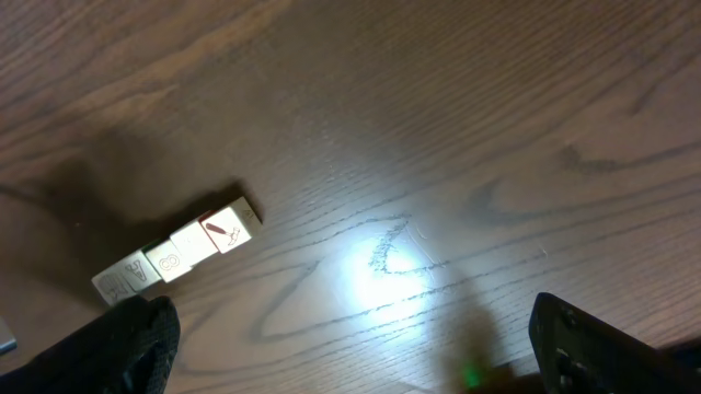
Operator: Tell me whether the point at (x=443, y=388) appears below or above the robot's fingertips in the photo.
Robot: In the photo, the point at (x=443, y=388) is below the robot's fingertips.
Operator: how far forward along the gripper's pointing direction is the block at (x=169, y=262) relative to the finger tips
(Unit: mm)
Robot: I'd say 166mm.
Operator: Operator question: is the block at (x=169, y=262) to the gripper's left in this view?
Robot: yes
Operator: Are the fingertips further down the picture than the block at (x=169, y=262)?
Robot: Yes.
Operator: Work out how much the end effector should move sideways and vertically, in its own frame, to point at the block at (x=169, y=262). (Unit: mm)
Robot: It's 146mm left and 97mm down.
